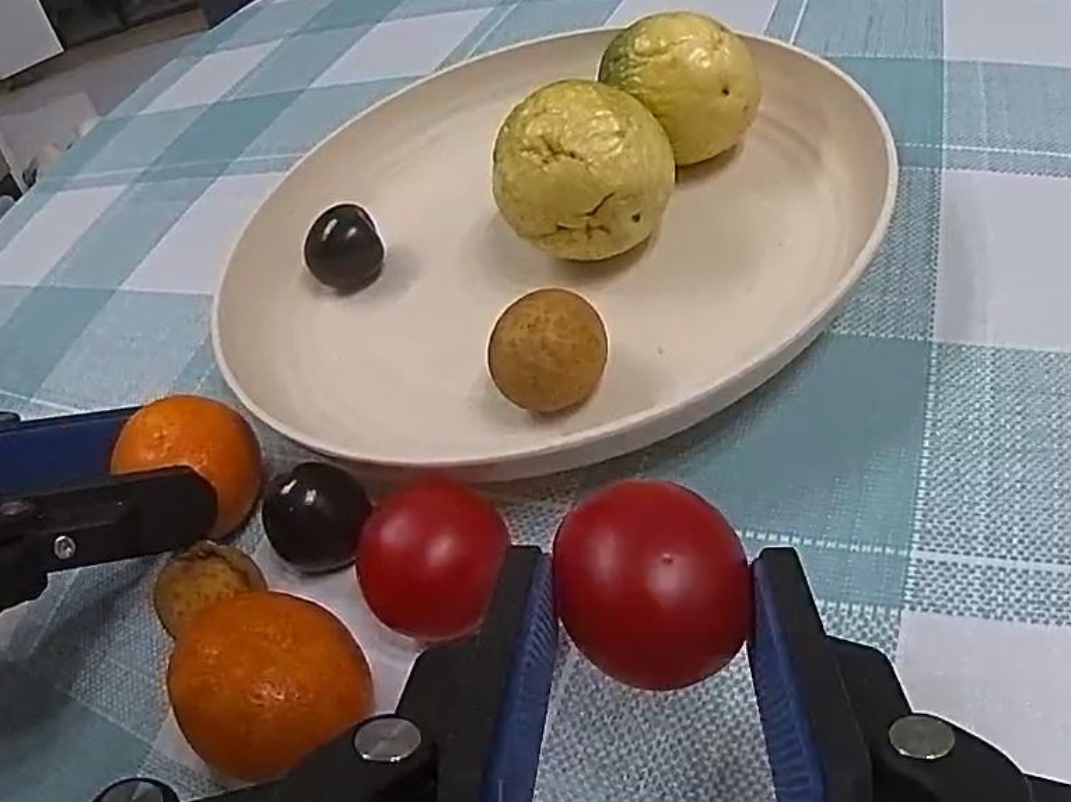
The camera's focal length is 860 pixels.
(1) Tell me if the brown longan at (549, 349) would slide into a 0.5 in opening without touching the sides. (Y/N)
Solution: N.
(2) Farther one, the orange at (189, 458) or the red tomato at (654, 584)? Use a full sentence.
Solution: In terms of distance to the camera, between the orange at (189, 458) and the red tomato at (654, 584) the larger belongs to the orange.
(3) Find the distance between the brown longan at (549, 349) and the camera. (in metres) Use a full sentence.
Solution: The brown longan at (549, 349) has a depth from the camera of 0.187 m.
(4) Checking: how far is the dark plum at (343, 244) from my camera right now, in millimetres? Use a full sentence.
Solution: The z-distance from the camera to the dark plum at (343, 244) is 243 mm.
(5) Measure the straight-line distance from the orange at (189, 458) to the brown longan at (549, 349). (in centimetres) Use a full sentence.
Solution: Between the orange at (189, 458) and the brown longan at (549, 349), the distance is 9.2 cm.
